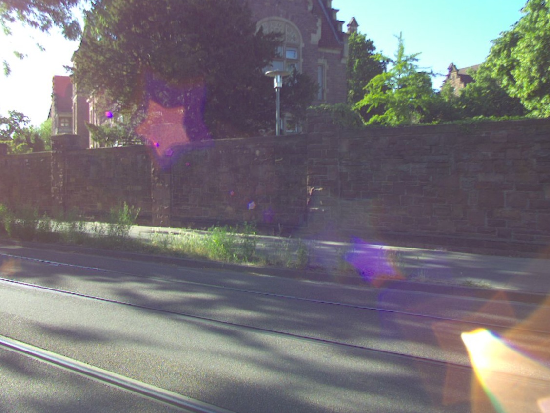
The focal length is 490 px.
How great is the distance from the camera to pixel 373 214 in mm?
10263

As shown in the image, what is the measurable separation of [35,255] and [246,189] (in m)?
4.99

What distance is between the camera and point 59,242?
10.4 meters

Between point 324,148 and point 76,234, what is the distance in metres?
5.69

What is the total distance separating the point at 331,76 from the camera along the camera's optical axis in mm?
38129

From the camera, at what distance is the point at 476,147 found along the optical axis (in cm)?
928

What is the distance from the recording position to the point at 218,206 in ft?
40.1

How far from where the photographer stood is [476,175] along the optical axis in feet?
30.6

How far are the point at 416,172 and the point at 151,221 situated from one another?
23.3 ft

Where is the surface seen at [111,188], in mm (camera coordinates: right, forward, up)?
(-4959, 14227, 525)

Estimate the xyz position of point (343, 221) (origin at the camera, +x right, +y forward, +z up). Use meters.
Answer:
(1.41, 10.59, -0.30)

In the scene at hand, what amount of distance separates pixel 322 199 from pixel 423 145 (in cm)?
227

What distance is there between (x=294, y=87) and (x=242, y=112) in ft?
8.56

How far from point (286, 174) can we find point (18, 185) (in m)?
11.2

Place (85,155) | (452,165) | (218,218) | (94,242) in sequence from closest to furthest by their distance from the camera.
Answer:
(452,165), (94,242), (218,218), (85,155)

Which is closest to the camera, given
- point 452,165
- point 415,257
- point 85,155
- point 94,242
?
point 415,257

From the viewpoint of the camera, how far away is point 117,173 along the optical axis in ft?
46.3

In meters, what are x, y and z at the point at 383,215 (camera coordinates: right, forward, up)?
(2.12, 10.19, -0.15)

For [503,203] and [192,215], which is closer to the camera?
[503,203]

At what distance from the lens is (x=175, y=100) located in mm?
20020

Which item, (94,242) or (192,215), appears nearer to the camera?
(94,242)

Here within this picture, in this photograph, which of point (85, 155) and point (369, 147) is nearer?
point (369, 147)

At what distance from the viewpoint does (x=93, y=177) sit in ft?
47.9
